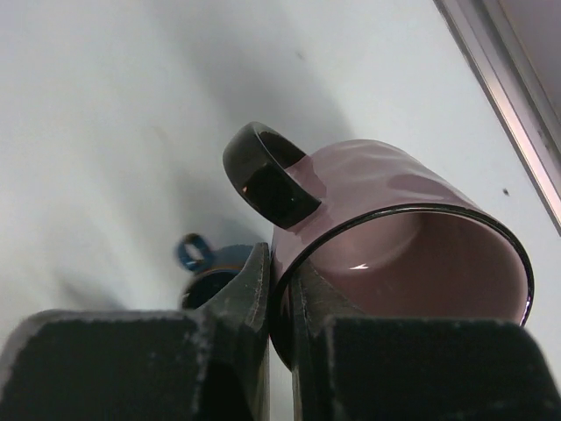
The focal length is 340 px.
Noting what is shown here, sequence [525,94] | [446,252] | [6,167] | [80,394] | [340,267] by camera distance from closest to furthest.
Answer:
[80,394]
[446,252]
[340,267]
[525,94]
[6,167]

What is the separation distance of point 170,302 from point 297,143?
0.199m

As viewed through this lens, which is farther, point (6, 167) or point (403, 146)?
point (6, 167)

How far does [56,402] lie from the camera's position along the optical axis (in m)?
0.030

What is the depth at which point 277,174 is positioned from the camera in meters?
0.108

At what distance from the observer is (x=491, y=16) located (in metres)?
0.257

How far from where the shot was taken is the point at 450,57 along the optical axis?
0.264 m

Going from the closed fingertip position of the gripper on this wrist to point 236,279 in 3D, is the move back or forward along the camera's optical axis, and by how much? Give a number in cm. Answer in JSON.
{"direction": "back", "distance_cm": 4.6}

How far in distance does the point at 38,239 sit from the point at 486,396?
1.374 ft

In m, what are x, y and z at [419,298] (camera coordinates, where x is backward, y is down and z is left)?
(-0.160, 0.040, -0.063)

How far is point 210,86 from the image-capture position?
0.962 feet

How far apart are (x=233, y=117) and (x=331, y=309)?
0.806ft

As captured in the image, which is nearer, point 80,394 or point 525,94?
point 80,394

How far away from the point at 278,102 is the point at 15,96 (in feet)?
0.832

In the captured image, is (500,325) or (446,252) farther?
(446,252)

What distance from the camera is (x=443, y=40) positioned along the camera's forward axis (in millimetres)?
262

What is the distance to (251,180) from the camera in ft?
0.358

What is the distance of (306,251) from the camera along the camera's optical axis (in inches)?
4.11

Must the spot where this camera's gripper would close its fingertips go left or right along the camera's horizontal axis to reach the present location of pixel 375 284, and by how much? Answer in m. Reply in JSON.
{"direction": "right", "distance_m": 0.047}

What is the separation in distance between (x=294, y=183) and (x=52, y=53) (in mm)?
323

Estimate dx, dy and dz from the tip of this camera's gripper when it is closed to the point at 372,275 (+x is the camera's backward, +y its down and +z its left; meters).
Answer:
(-0.028, 0.016, -0.047)

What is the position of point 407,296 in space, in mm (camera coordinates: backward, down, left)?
(-165, 40, -59)

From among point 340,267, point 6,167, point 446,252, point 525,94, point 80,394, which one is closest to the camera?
point 80,394

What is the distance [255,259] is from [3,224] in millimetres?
364

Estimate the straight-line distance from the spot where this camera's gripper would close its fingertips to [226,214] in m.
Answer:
0.172

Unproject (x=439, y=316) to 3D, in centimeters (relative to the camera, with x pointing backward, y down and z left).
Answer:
(-15.1, 4.6, -6.9)

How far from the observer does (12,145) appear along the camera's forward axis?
33.2 cm
